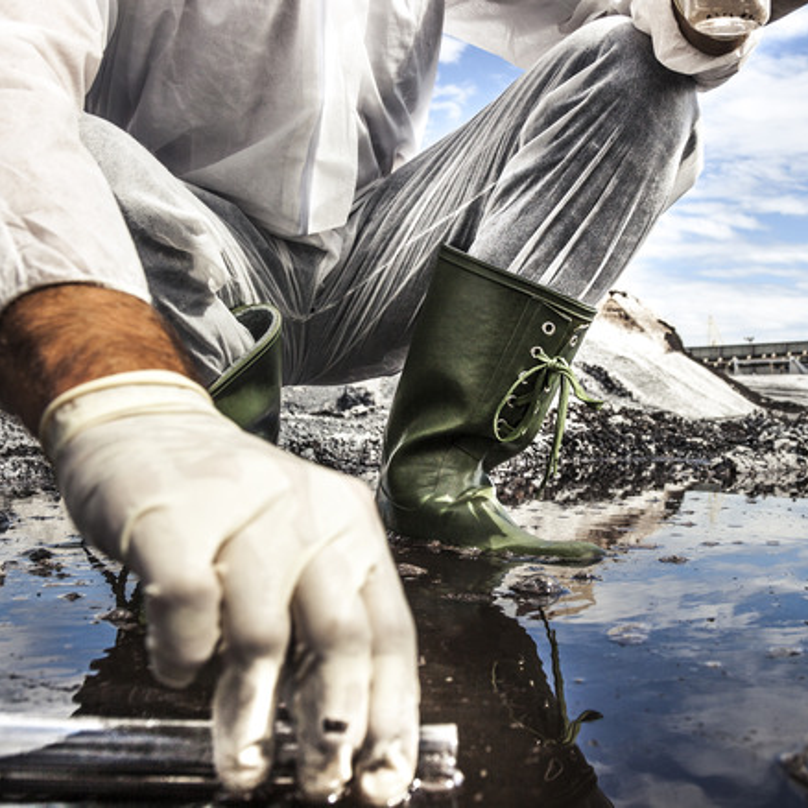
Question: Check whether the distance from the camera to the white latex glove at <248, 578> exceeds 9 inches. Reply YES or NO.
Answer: YES

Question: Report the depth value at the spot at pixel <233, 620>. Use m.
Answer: 0.467 metres

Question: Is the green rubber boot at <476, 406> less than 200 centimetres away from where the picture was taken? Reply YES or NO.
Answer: YES

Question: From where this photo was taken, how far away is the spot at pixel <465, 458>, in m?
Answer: 1.058 metres

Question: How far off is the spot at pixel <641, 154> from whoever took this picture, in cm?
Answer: 108.1 centimetres

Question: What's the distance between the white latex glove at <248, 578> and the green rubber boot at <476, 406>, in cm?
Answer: 57.6 centimetres

